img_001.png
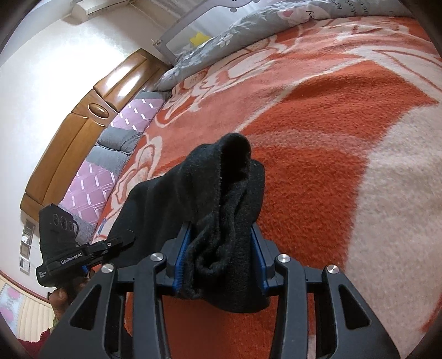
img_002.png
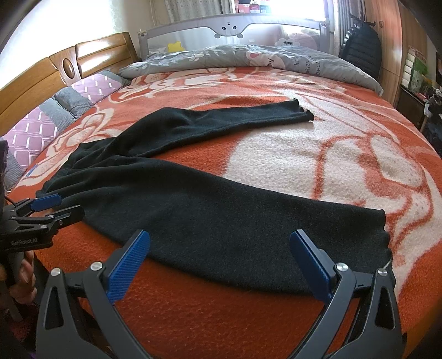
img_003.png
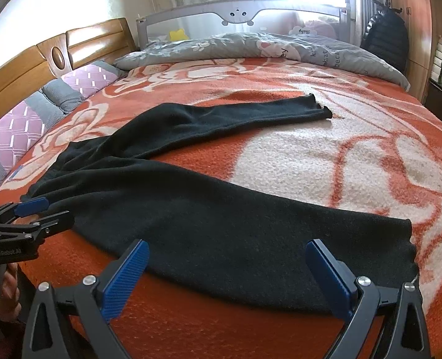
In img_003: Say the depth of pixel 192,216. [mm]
201 mm
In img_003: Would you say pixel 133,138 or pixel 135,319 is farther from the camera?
pixel 133,138
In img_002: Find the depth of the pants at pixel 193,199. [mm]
210 mm
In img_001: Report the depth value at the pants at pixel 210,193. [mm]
111 mm
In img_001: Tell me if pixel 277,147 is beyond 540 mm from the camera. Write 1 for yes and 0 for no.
0
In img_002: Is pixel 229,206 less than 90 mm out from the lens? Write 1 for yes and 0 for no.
0
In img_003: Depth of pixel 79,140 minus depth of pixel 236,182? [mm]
205 mm
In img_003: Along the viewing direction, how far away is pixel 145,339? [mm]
115 mm
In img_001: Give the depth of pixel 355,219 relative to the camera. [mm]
121 mm
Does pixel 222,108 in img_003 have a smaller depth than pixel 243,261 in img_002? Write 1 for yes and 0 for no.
0
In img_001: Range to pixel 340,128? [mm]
176 mm
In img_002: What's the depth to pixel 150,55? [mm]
1326 mm
